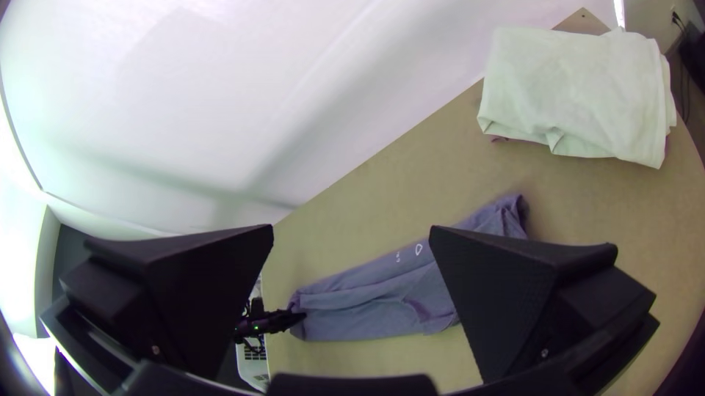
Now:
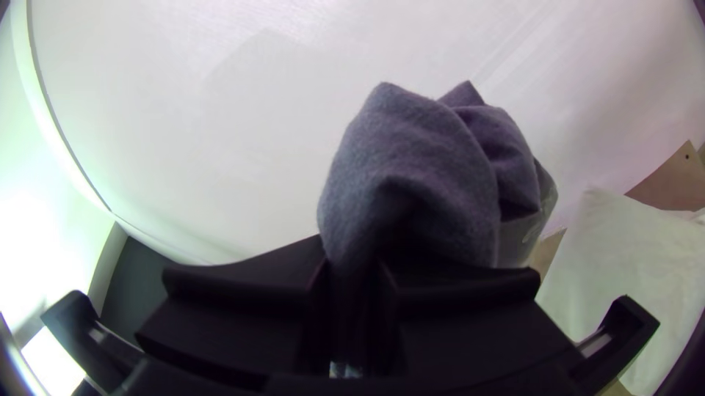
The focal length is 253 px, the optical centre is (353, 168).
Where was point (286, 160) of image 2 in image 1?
[237, 32]
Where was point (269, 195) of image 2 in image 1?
[212, 82]
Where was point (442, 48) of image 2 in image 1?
out of view
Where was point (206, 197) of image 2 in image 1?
[145, 106]
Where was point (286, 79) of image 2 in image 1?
out of view
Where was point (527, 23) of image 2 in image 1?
out of view
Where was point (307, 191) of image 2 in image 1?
[250, 69]
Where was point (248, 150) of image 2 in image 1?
[203, 25]
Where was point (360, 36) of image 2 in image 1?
out of view
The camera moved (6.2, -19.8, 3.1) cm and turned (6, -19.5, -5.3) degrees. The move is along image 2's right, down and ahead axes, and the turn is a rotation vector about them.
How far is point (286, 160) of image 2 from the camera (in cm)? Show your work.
In image 1: (237, 32)
Lens distortion: too large to triangulate
Depth by eye ≈ 39.8 cm
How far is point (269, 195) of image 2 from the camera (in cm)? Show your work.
In image 1: (212, 82)
Lens distortion: too large to triangulate
Depth by eye ≈ 48.9 cm
